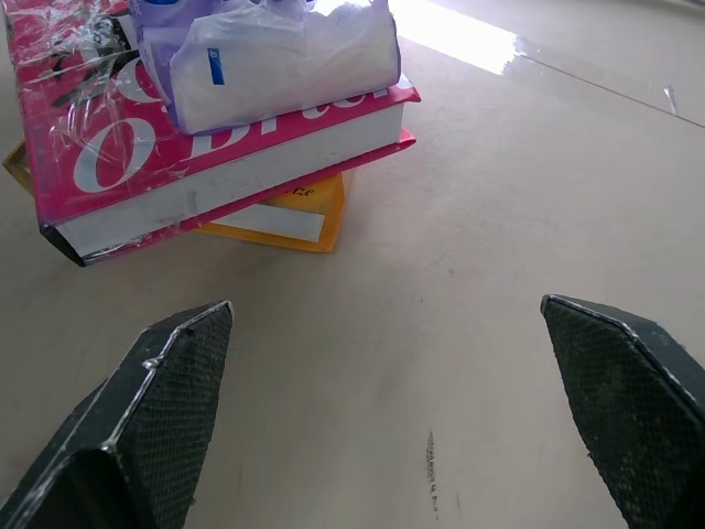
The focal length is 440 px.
**Question:** Depth of pixel (306, 55) from the viewer?
a: 63 centimeters b: 16 centimeters c: 8 centimeters d: 32 centimeters
**Answer:** b

**Question:** I need to know: is pixel (676, 492) over 10 centimeters from the camera?
a: No b: Yes
**Answer:** a

**Question:** How far from the camera would you say pixel (258, 40) is?
a: 39 centimeters b: 15 centimeters c: 25 centimeters d: 63 centimeters
**Answer:** b

